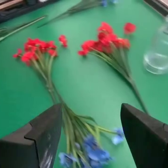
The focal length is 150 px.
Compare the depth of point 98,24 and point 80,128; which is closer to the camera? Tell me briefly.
point 80,128

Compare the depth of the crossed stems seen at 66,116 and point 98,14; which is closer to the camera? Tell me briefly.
the crossed stems seen at 66,116

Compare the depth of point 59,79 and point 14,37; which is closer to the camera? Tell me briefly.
point 59,79

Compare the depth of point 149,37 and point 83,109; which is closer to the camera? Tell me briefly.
point 83,109

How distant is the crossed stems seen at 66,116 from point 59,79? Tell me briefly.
Roughly 11.1 centimeters.

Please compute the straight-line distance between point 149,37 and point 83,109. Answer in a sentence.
That's roughly 27.9 centimeters.

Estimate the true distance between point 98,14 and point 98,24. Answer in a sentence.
I'd say 5.6 centimeters.

